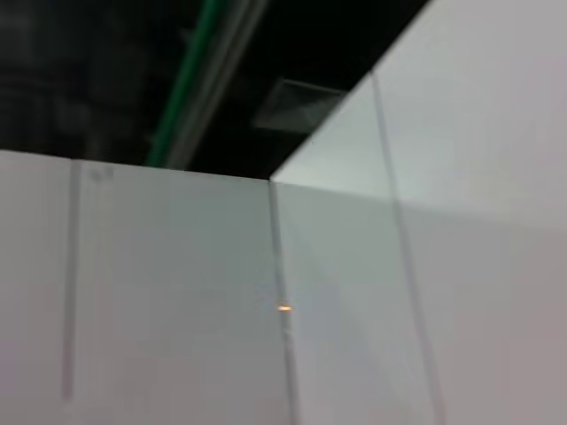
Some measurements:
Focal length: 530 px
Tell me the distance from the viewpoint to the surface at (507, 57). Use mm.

540 mm.

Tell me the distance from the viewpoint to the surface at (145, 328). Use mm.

907 mm.

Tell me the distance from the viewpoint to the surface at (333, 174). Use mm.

868 mm.

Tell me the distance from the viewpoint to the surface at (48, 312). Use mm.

871 mm.

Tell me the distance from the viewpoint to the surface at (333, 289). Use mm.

846 mm.

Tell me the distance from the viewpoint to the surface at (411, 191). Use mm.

672 mm.

